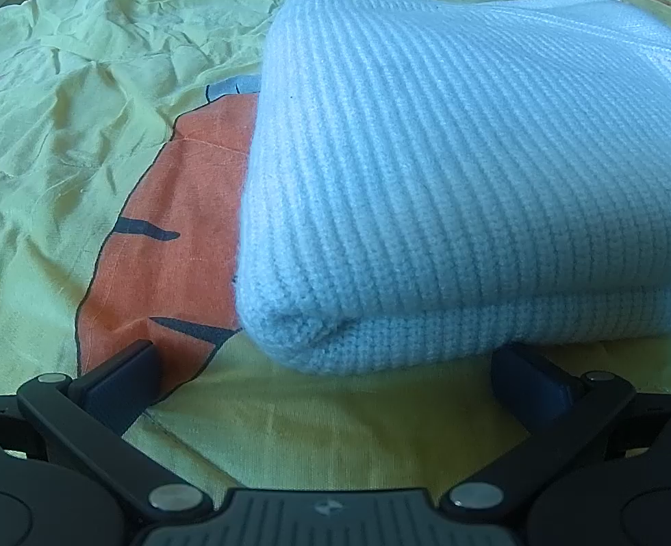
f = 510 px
Q: what is distance of the point at x=333, y=115 to the camera
Measure in cm. Roughly is fine.
A: 15 cm
Q: Can you see whether the point at x=143, y=214 or the point at x=48, y=129 is farther from the camera?
A: the point at x=48, y=129
Q: From the camera's point of view, is the point at x=6, y=253 more than 26 cm away? Yes or no?
A: no
